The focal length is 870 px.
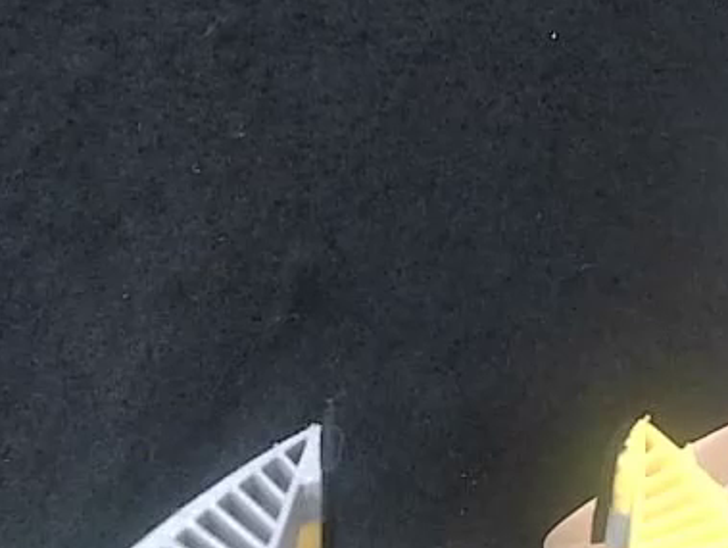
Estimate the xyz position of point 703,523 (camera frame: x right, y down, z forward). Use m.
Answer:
(0.042, 0.031, 0.105)

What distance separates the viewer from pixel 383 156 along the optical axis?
0.22 m

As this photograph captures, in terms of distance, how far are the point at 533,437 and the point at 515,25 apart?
0.374 ft

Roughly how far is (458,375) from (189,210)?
0.08m

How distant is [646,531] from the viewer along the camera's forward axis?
106mm

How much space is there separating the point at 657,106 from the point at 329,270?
10.1 cm

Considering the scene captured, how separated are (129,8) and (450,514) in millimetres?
151

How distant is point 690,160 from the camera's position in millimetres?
229

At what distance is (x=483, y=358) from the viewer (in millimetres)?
204

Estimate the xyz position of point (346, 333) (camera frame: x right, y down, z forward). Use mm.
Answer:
(-4, 14, 205)

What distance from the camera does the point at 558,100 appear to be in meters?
0.23

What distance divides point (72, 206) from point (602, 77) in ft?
0.46

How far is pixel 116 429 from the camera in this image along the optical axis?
0.19 meters

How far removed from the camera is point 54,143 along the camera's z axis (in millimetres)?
219

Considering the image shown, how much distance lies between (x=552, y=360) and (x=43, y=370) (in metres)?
0.12

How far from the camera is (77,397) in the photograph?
0.644ft

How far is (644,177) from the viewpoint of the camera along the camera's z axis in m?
0.23

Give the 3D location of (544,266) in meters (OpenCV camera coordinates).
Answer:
(0.045, -0.002, 0.215)
